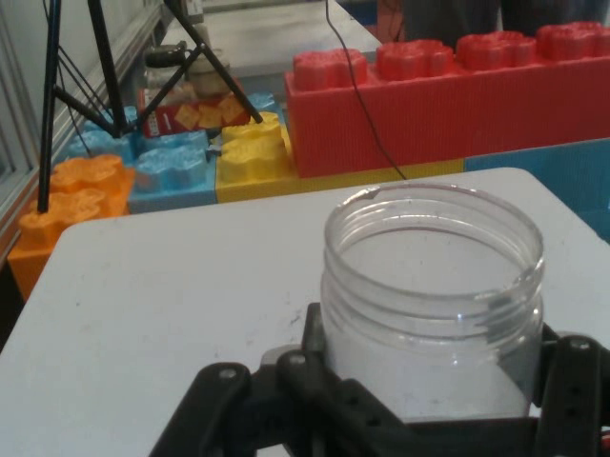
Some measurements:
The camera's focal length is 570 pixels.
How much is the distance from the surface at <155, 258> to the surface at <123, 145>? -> About 52.0 centimeters apart.
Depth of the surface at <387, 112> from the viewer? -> That's 93.2 centimeters.
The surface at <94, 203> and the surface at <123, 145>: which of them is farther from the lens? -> The surface at <123, 145> is deeper.
